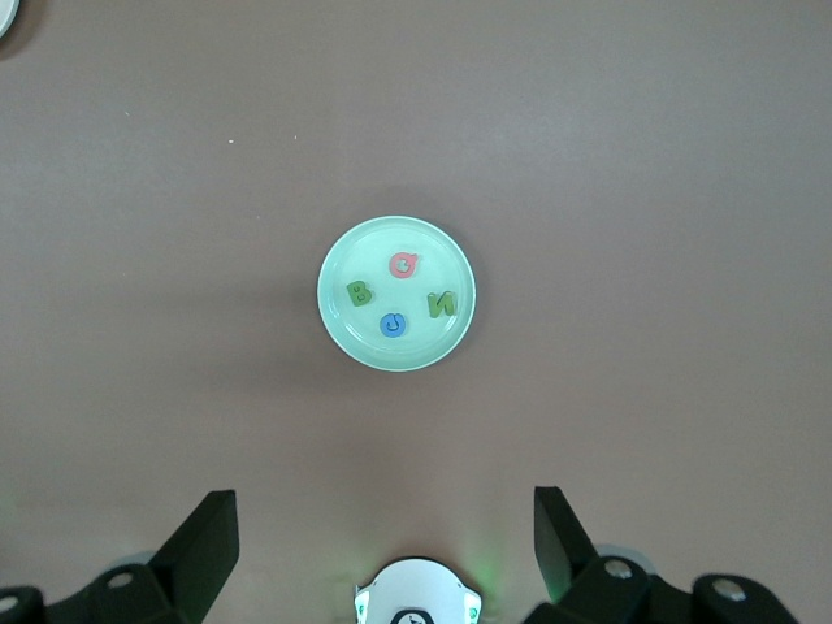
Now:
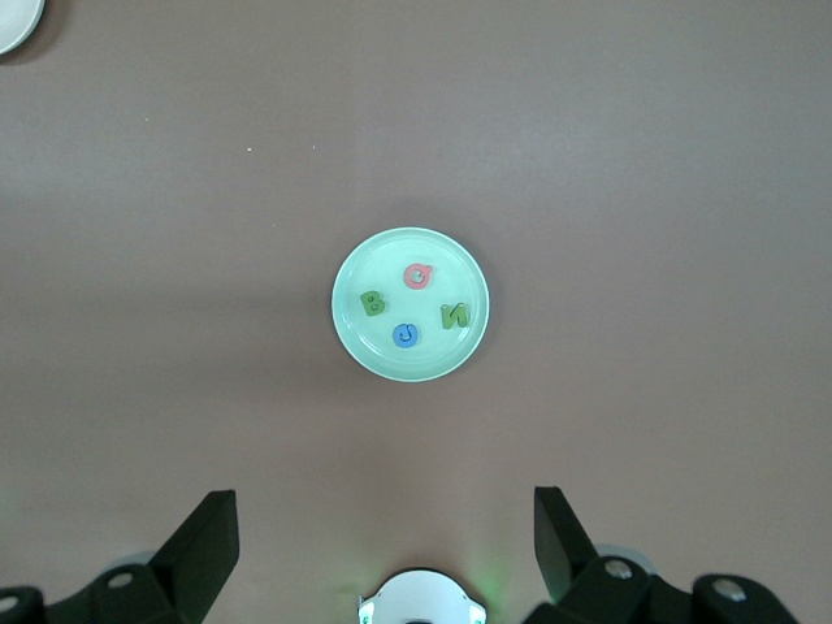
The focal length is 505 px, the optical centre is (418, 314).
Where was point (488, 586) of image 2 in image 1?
[483, 574]
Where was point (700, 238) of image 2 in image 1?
[689, 220]
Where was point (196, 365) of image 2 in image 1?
[186, 360]
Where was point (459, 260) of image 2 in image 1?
[445, 248]
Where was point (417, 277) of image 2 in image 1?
[403, 266]
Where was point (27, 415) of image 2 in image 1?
[22, 412]
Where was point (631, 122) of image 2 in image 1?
[616, 103]
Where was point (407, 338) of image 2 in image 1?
[395, 328]
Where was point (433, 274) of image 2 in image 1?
[419, 263]
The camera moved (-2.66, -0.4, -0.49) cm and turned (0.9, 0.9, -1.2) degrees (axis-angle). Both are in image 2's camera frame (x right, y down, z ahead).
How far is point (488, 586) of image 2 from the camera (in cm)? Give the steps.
Match in image 1: (483, 574)
Lens distortion: small
With the camera's turn undone = (483, 574) rotated by (-0.9, -0.9, 1.2) degrees = (470, 585)
Disparity in x = 470 - 488 = -18 px
Pixels from centre = 470 - 418 = 52 px
Depth = (focal length · move right - pixels from centre · move ahead) / disparity = (505 · (-2.66) - 52 · (-0.49)) / (-18) = (-1343.3 - (-25.48)) / (-18) = -1317.82 / (-18) = 73.2 cm
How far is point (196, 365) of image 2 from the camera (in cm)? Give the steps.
Match in image 1: (186, 360)
Lens distortion: small
With the camera's turn undone = (186, 360) rotated by (-0.9, -0.9, 1.2) degrees = (175, 363)
Disparity in x = 175 - 196 = -21 px
Pixels from centre = 175 - 418 = -243 px
Depth = (focal length · move right - pixels from centre · move ahead) / disparity = (505 · (-2.66) - (-243) · (-0.49)) / (-21) = (-1343.3 - 119.07) / (-21) = -1462.37 / (-21) = 69.6 cm
